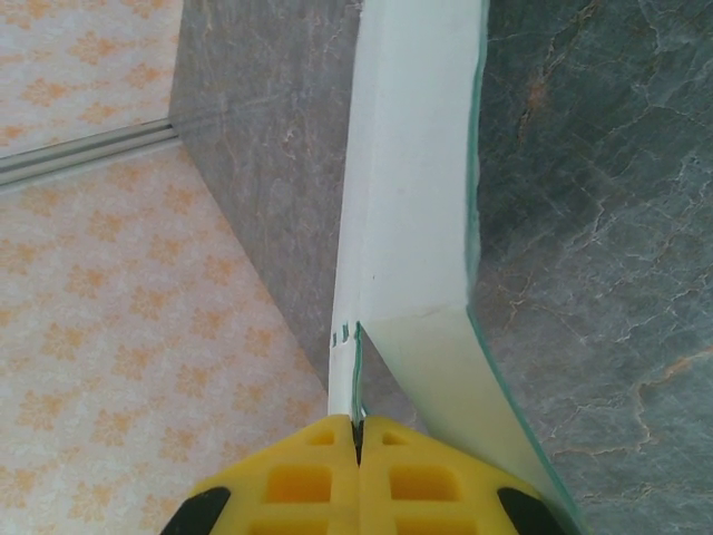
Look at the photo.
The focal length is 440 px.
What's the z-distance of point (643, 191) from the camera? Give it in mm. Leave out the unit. 228
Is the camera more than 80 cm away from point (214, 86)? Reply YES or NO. NO
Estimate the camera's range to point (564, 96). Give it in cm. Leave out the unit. 24
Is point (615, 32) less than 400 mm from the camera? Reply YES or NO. YES
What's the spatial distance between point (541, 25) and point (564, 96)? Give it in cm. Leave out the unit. 4
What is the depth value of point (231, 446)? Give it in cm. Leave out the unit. 69
